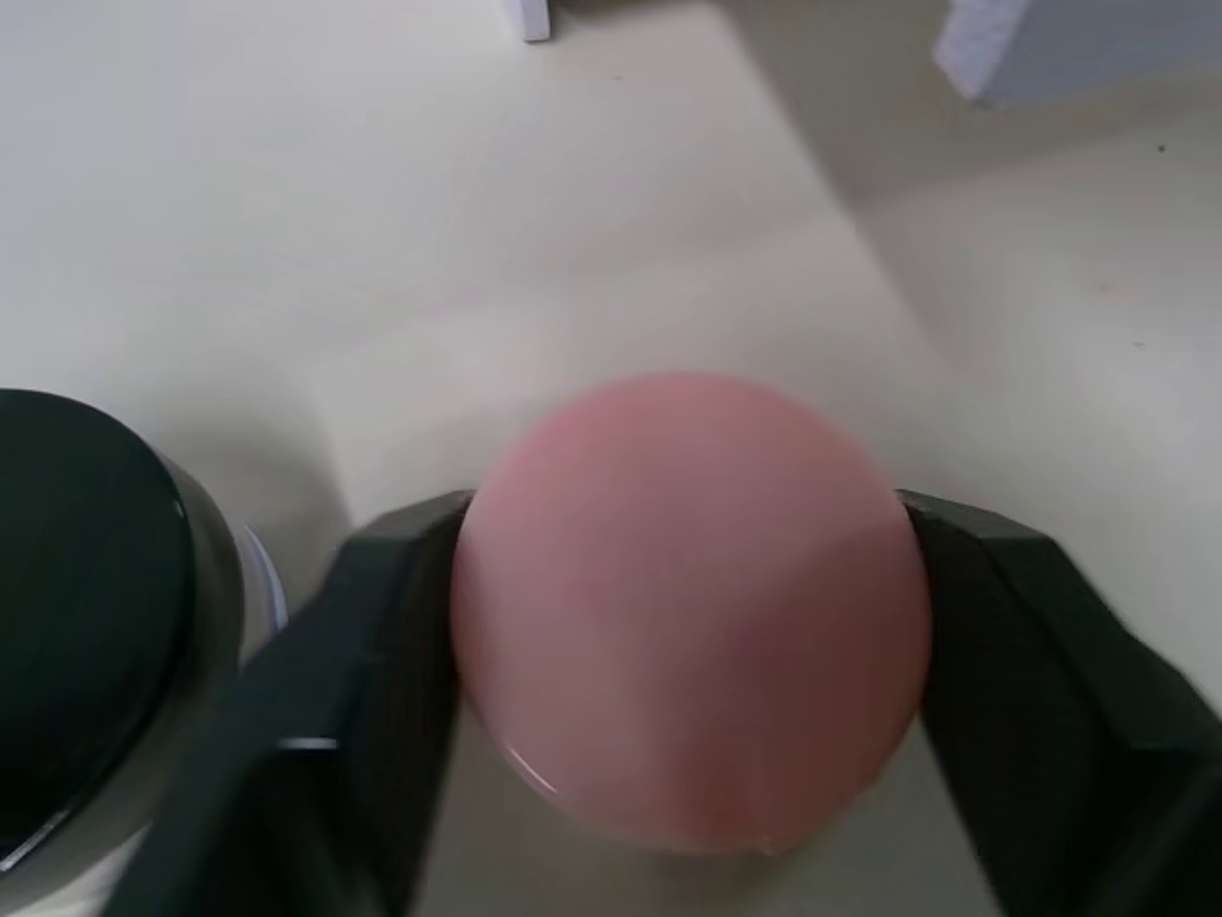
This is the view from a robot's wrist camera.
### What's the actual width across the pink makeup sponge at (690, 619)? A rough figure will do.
About 2 in

